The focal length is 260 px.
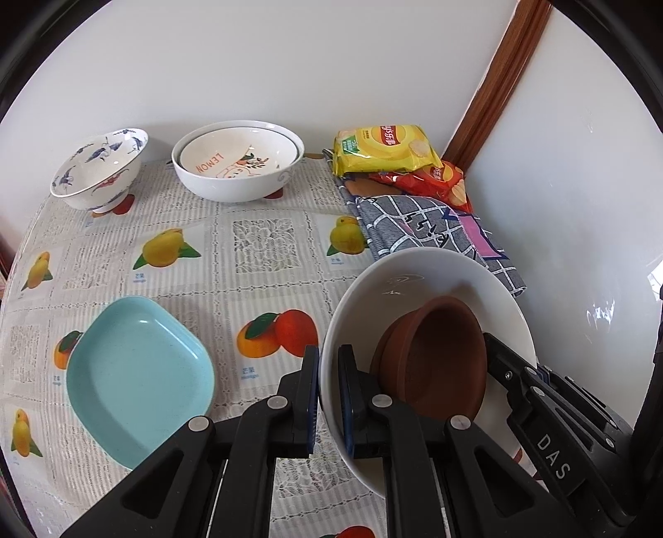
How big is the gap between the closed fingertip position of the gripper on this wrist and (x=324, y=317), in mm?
148

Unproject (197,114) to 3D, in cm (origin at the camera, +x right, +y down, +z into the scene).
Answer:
(-22.7, -30.5, 32.6)

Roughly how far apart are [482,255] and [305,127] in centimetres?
40.3

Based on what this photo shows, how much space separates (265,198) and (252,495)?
37.3 cm

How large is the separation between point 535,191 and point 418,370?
0.543 metres

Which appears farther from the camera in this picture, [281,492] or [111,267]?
[111,267]

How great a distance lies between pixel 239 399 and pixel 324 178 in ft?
1.199

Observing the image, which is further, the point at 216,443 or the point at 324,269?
the point at 324,269

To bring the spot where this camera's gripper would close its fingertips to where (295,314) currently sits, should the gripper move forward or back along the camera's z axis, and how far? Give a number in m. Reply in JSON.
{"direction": "forward", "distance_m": 0.140}

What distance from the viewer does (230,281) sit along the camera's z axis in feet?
0.892

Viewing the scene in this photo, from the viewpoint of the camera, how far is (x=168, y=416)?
17.4 cm

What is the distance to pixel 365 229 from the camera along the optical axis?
1.142 ft

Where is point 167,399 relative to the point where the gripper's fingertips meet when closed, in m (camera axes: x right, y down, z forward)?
(-0.144, 0.066, 0.051)

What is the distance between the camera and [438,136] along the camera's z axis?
0.515m

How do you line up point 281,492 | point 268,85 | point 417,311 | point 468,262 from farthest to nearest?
point 268,85 > point 281,492 > point 468,262 > point 417,311

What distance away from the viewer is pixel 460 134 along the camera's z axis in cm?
49.6

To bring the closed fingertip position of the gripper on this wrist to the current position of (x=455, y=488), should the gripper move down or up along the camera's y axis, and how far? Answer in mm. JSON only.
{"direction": "down", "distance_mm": 18}

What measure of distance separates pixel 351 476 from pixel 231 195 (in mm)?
346

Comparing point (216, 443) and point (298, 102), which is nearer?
point (216, 443)

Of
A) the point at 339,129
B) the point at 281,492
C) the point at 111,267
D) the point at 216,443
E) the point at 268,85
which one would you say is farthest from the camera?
the point at 339,129

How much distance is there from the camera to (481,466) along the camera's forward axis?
49 millimetres

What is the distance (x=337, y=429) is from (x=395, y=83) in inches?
22.18

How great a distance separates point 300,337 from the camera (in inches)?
10.22

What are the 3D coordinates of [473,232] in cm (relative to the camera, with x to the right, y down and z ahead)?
(24.8, -9.5, 37.8)

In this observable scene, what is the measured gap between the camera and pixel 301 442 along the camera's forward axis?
0.064 meters

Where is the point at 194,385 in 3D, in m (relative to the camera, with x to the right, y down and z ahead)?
(-0.119, 0.087, 0.194)

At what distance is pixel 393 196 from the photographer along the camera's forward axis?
14.05 inches
